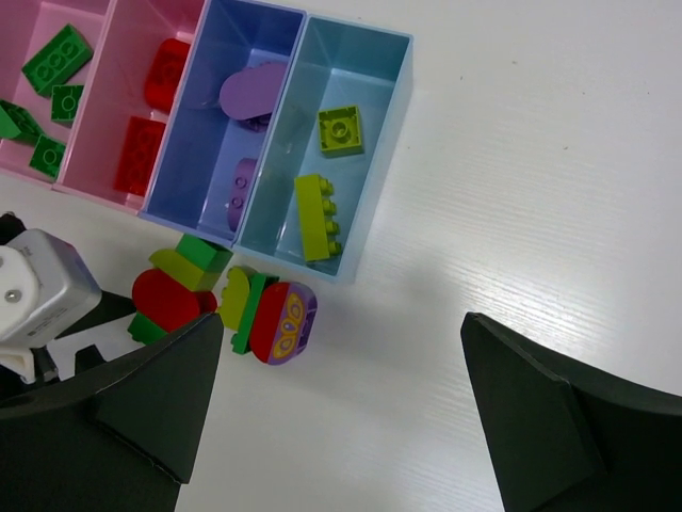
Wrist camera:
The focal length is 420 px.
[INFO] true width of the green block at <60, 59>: 38 mm.
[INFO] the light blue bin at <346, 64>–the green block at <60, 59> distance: 265 mm.
